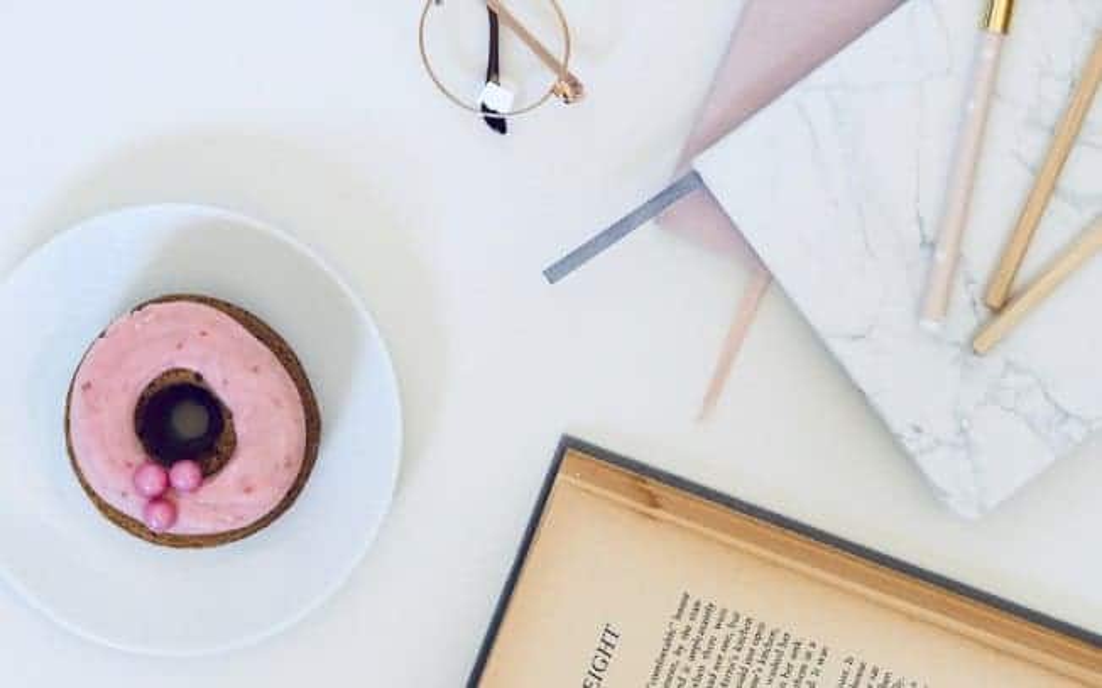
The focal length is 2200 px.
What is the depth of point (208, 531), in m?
0.731
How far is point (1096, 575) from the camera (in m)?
0.744
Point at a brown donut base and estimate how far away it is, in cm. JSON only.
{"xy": [308, 453], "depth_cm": 74.4}
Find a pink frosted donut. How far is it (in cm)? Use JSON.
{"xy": [191, 418], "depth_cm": 73.2}
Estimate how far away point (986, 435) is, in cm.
72.7
